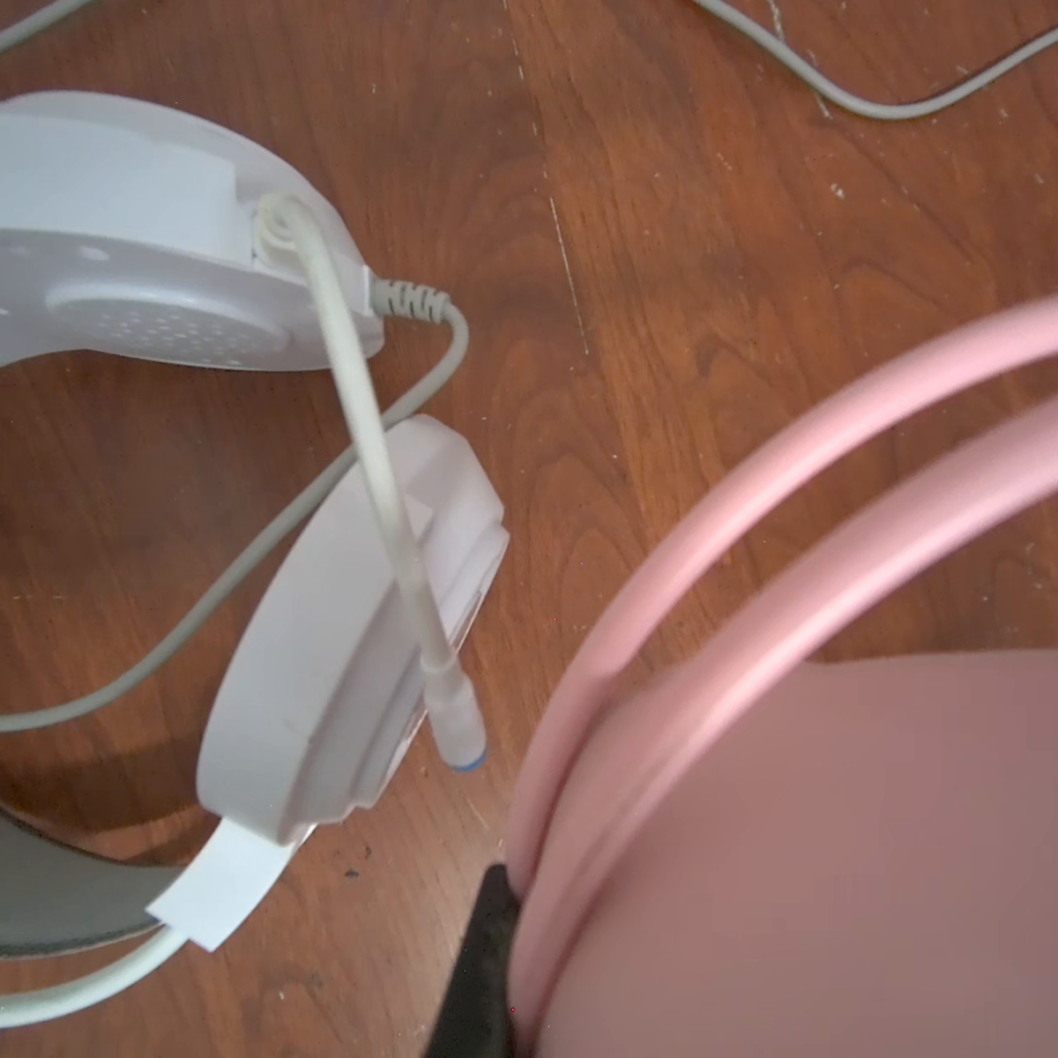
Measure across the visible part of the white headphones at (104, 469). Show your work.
True span ≈ 19.0 cm
Endpoints: (104, 95), (104, 997)
Span in pixels = 997 - 95 = 902 px
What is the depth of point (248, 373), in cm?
19.9
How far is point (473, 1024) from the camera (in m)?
0.066
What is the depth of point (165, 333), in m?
0.148
